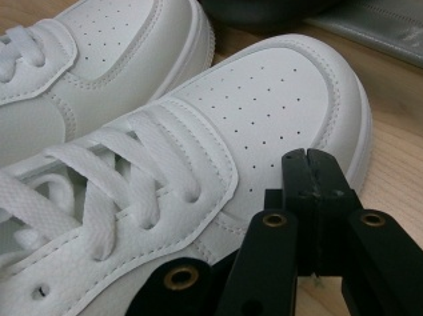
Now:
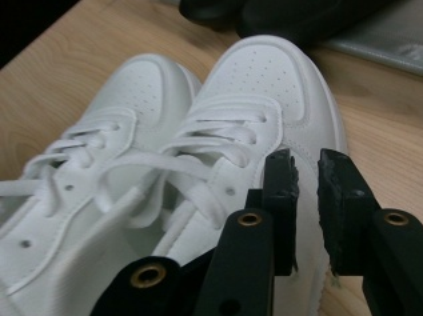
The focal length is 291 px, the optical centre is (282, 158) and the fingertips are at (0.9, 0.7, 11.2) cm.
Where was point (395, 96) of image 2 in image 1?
[387, 91]
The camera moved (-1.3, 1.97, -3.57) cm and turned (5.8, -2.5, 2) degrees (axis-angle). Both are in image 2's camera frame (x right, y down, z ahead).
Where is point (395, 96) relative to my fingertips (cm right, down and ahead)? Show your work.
Same point in image 1: (387, 91)
Lens distortion: small
Without the rotation = (387, 91) rotated by (-5.8, 2.5, -2) degrees = (398, 117)
Disparity in y = 117 - 96 = 21 px
Pixels from centre = 117 - 158 = -41 px
Depth = (focal length * move down - pixels from centre * move ahead) / disparity = (291 * 1.97 - (-41) * (-3.57)) / 21 = (573.27 - 146.37) / 21 = 426.9 / 21 = 20.3 cm
Right of the camera = (x - centre x) * depth / focal length = (395 - 282) * 20.3 / 291 = 7.9 cm
Down from the camera = (y - centre y) * depth / focal length = (96 - 158) * 20.3 / 291 = -4.3 cm
From the fingertips = (right, down, depth) - fingertips = (7.9, -4.3, 20.3) - (0.9, 0.7, 11.2) = (7.0, -5.0, 9.1) cm
If I closed now, would that point be between the fingertips? no
